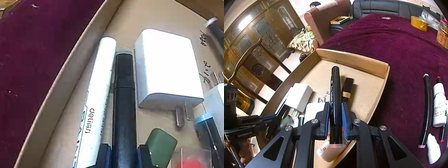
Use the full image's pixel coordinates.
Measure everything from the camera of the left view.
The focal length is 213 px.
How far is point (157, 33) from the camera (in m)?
0.16
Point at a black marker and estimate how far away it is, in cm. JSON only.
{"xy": [123, 123], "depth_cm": 12.8}
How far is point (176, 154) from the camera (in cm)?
14.4
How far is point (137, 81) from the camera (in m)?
0.16
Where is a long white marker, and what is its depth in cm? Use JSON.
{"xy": [96, 99], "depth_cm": 13.2}
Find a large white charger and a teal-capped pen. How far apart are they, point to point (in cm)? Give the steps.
Large white charger: at (168, 68), depth ≈ 14.7 cm
Teal-capped pen: at (215, 154), depth ≈ 14.7 cm
Gap across the image ≈ 7.5 cm
Depth gap = 14.7 - 14.7 = 0.0 cm
Distance = √(gap across the image² + depth gap²) = √(7.5² + 0.0²) = 7.5 cm
